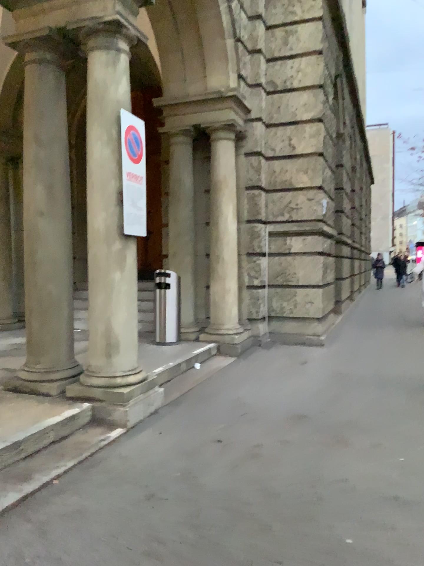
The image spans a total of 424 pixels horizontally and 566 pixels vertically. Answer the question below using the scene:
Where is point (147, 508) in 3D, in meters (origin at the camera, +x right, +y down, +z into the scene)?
(-0.34, 1.25, 2.55)

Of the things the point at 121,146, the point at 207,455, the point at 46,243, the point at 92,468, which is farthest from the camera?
the point at 46,243

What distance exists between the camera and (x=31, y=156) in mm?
4074

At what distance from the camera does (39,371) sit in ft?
13.6

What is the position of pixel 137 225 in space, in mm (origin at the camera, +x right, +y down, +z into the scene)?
(-620, -428, 3924)

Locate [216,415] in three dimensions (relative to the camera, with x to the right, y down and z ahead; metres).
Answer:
(0.05, 1.19, 4.02)

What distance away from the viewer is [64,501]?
260 cm

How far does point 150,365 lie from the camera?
4.33 meters

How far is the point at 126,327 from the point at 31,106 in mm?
2072

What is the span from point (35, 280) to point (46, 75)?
1.80 meters

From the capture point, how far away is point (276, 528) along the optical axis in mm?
2373

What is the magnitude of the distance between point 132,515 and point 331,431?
1.80 metres

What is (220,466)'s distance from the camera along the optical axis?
3.06 m

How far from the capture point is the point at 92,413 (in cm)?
379

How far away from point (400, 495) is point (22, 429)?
7.97ft

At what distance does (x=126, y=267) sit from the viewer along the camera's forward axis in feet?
12.8

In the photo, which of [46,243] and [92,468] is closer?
[92,468]

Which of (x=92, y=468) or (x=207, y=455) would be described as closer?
(x=92, y=468)

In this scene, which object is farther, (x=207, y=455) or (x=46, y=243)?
(x=46, y=243)

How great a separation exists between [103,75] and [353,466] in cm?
350

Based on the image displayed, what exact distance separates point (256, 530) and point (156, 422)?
1.63 meters

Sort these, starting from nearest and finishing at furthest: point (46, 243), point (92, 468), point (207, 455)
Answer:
1. point (92, 468)
2. point (207, 455)
3. point (46, 243)

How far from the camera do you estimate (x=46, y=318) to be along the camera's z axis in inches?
164
